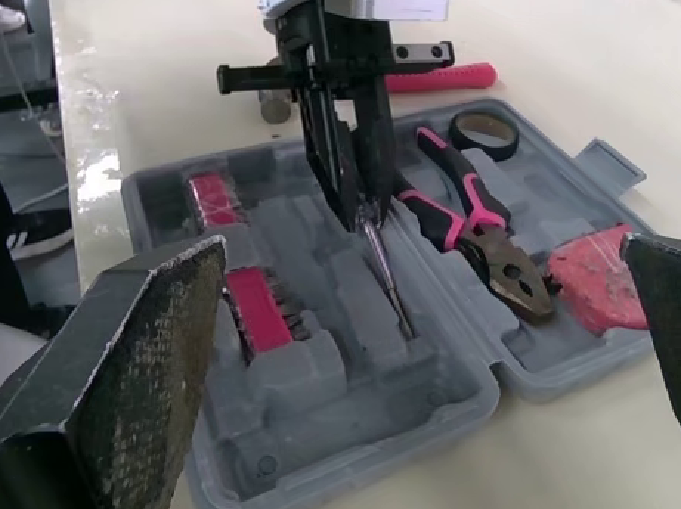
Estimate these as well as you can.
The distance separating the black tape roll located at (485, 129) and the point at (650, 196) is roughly 11.0 centimeters.
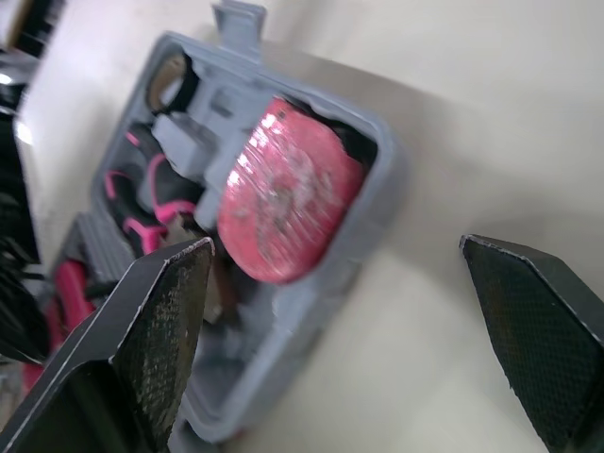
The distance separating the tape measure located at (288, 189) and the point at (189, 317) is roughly 4.8 centimeters.
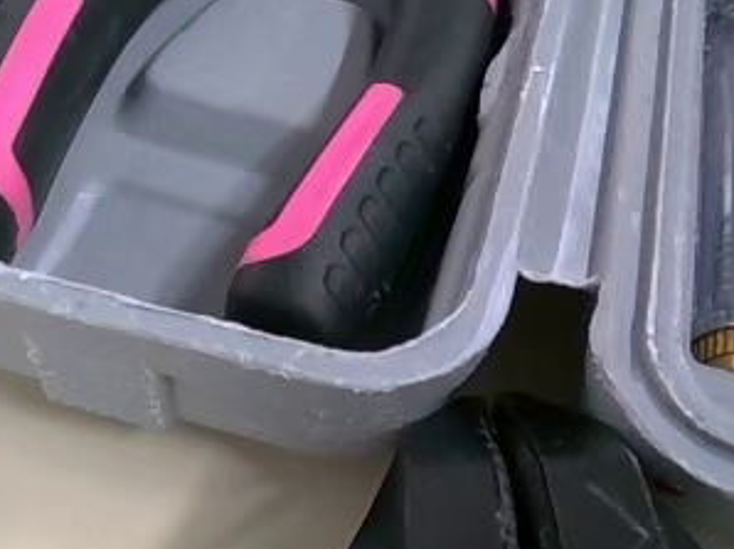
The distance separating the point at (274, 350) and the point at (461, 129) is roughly 3.7 centimeters.
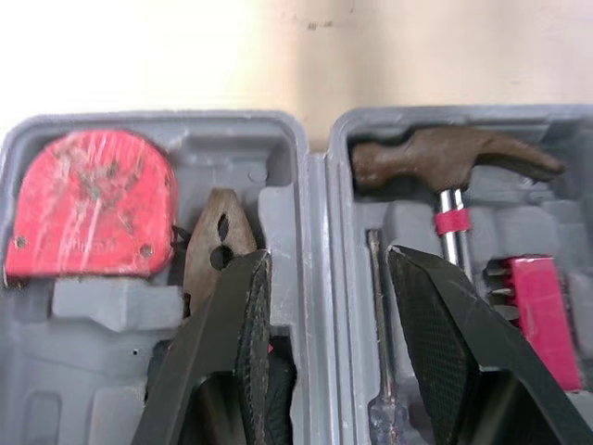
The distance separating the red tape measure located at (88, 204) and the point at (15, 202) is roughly 3.1 centimeters.
